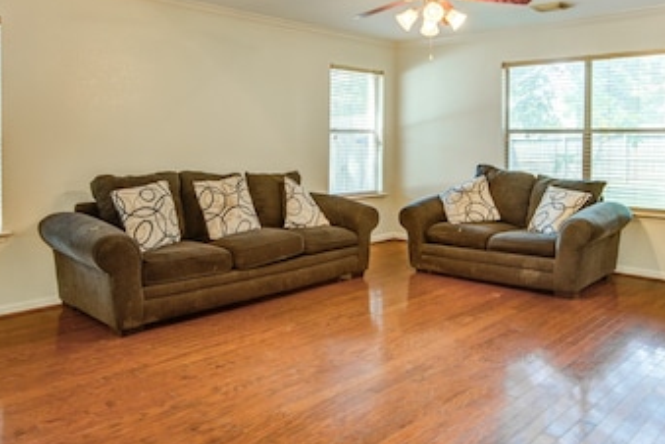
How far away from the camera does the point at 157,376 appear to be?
3.33 meters

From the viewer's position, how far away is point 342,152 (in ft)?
22.0

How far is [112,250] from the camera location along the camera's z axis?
3.80m

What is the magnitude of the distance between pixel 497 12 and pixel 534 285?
2.48 metres

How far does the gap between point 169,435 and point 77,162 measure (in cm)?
275

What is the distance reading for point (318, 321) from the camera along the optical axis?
4.19 m

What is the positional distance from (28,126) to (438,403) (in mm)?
3484

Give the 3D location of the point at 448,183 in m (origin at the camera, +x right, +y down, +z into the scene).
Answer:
(1.35, -0.45, 6.68)

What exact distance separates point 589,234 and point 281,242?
2.37 metres

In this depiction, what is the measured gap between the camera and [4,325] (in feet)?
14.1

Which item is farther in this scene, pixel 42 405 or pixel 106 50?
pixel 106 50

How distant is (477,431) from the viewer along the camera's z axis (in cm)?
260

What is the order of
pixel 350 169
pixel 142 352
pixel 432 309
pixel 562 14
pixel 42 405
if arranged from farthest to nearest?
pixel 350 169
pixel 562 14
pixel 432 309
pixel 142 352
pixel 42 405

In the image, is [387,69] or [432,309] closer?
[432,309]

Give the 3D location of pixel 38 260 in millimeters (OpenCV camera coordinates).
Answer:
(-2134, 250, 4632)

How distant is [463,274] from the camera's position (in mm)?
5176

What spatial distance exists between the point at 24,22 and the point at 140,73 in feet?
2.96

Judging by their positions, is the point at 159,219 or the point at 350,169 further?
the point at 350,169

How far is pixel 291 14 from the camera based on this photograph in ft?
18.1

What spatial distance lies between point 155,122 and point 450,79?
3.25 meters

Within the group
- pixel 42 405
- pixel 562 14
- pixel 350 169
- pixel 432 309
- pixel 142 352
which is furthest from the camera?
pixel 350 169

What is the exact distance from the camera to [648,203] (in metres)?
5.09

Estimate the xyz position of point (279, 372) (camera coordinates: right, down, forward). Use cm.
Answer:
(-27, 79, 332)
